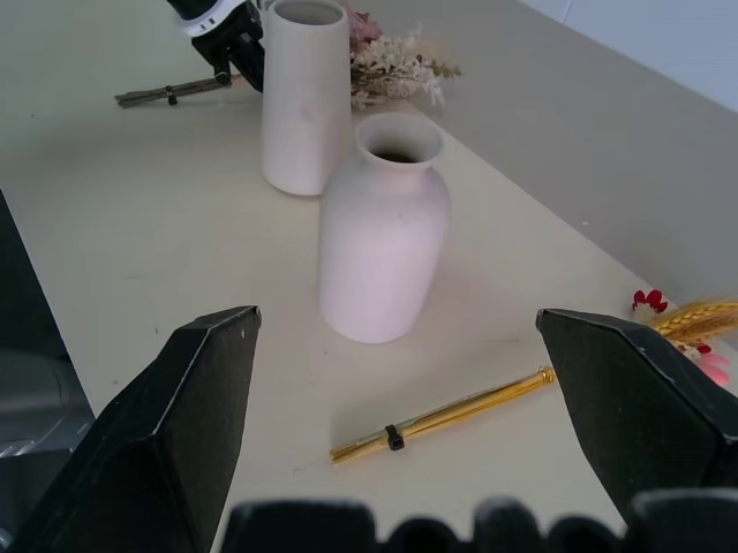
(1) Find the distance between the surface at column 230, row 384 and the camera. Answer in inches.
Solution: About 3.3 in
(2) how far away is the surface at column 309, row 195 from the camera in this shot
Answer in inches.
Solution: About 16.0 in
(3) Camera distance of the surface at column 225, row 356? Answer in inches.
Solution: About 3.2 in
(4) The surface at column 73, row 262 is how far from the camera? Answer in inches.
Solution: About 13.0 in
